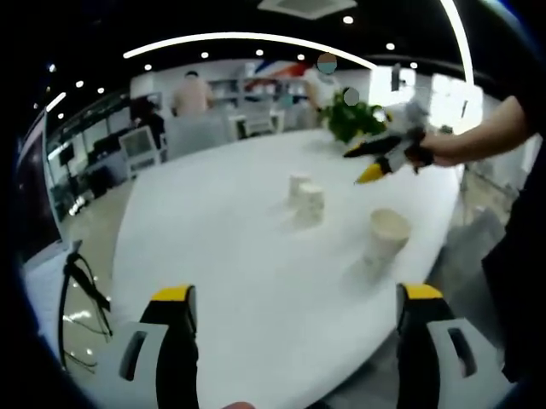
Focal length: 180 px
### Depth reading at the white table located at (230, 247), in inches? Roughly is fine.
roughly 14 inches

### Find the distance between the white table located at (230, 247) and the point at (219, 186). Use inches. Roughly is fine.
roughly 12 inches

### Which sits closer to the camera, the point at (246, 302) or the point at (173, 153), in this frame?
the point at (246, 302)

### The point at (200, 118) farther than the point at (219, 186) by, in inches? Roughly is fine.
roughly 14 inches

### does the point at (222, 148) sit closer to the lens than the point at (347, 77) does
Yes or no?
yes

